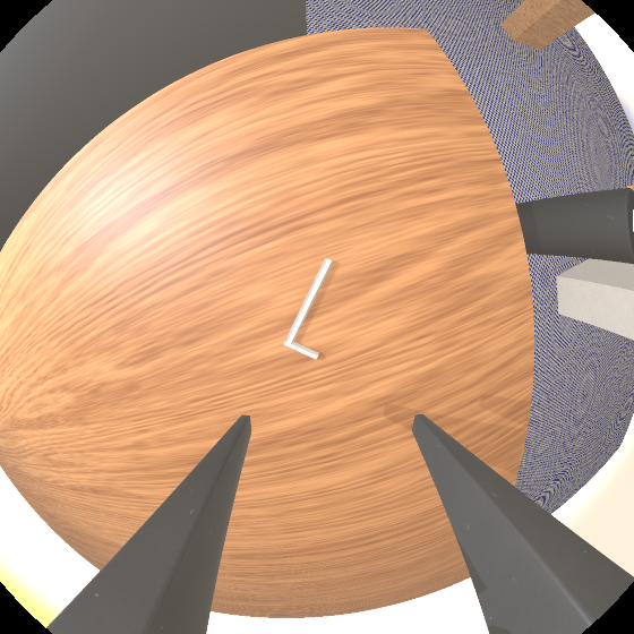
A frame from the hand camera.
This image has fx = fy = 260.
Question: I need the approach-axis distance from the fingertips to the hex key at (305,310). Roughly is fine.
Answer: The hex key at (305,310) is 5 centimeters ahead.

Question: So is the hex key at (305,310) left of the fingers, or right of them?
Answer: It's left for the hex key at (305,310).

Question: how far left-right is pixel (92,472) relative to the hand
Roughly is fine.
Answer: Maybe 26 centimeters left.

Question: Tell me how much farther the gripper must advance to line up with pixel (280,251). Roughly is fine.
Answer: 6 centimeters.

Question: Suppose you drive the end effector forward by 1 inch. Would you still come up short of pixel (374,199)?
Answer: yes

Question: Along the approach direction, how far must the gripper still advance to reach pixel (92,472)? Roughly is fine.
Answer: That'd be 6 centimeters.

